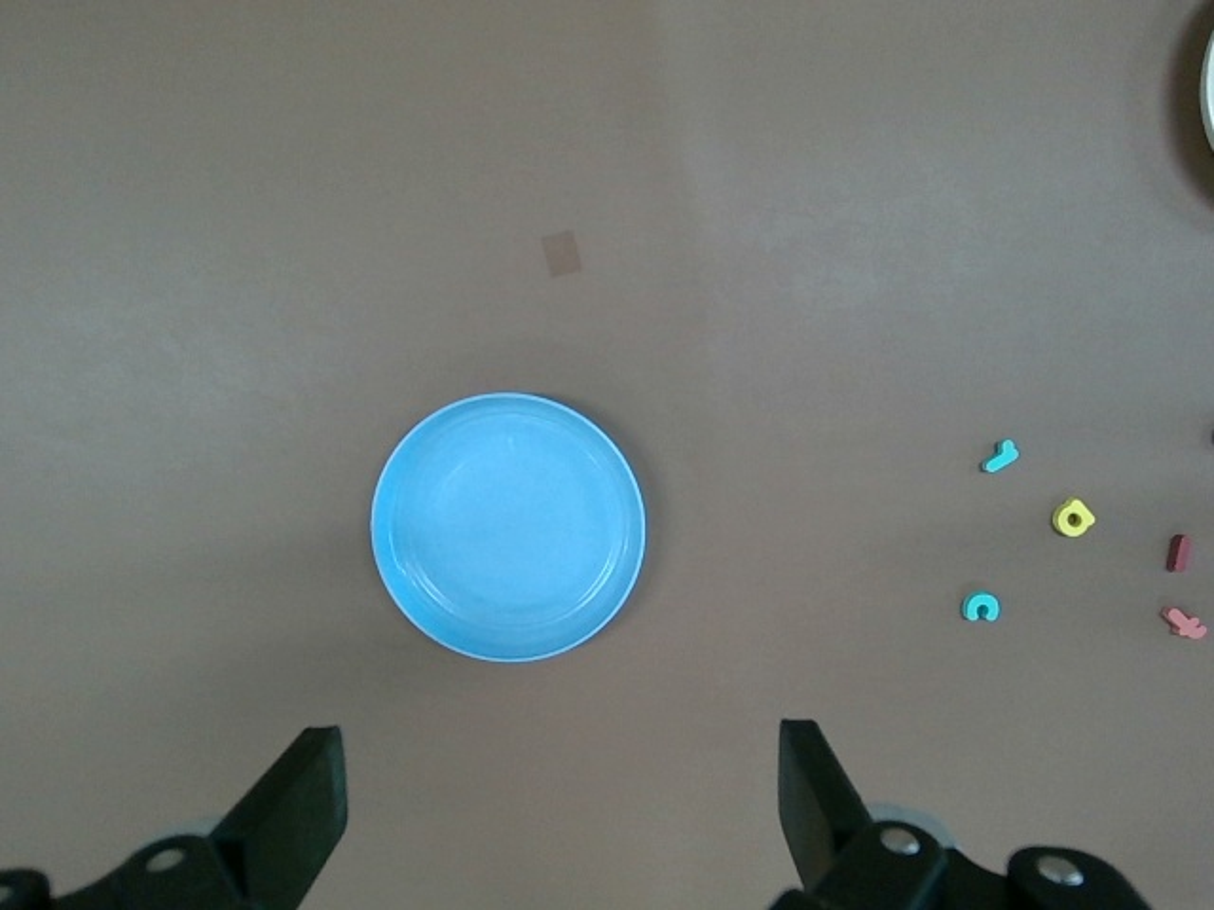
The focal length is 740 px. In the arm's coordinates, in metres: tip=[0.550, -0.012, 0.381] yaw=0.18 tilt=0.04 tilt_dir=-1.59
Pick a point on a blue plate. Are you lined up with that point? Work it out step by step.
Blue plate: pixel (507, 529)
Going straight down, the gripper lands at: (603, 483)
Error right in the picture ≈ -0.072 m
Error up in the picture ≈ -0.034 m
Picture right, in the arm's axes = (cos(yaw), sin(yaw)) = (cos(0.18), sin(0.18)) = (0.984, 0.179)
Picture up, in the arm's axes = (-sin(yaw), cos(yaw)) = (-0.179, 0.984)
Move = error right × picture right + error up × picture up = -0.072 × (0.984, 0.179) + (-0.034) × (-0.179, 0.984) = (-0.065, -0.046) m
Target = tip + move = (0.550, -0.012) + (-0.065, -0.046) = (0.485, -0.058) m
Distance to move = √((-0.065)² + (-0.046)²) = 0.080 m
Lined up (within 0.02 m)? 0.080 ≥ 0.02, so no
